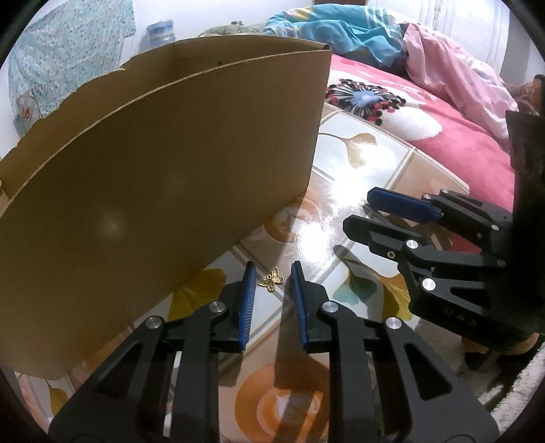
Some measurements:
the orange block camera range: No orange block in this image.
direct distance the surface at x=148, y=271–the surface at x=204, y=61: 189 mm.
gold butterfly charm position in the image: x=271, y=279
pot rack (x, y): Not found.
